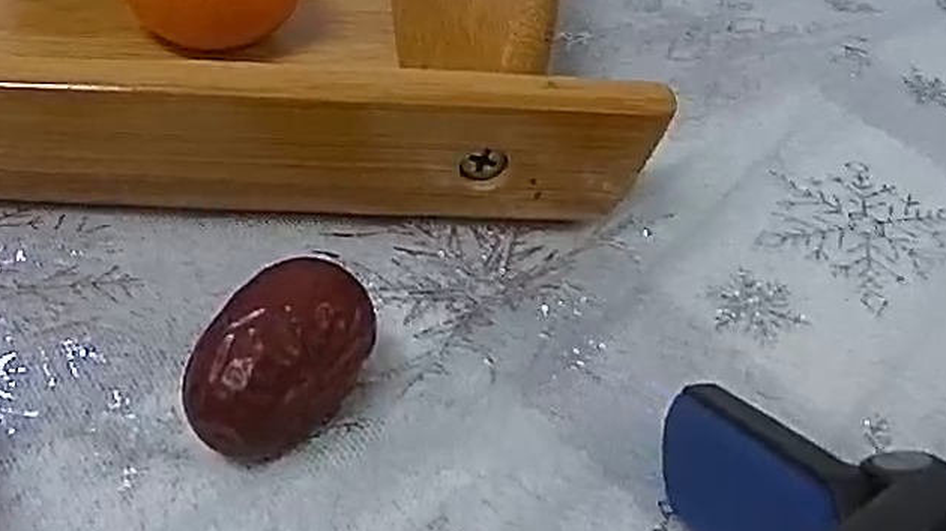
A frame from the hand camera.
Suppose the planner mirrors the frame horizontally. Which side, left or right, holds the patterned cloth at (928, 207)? left
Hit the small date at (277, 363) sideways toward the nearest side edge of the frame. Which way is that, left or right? left
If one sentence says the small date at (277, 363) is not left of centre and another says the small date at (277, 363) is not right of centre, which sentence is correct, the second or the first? the second
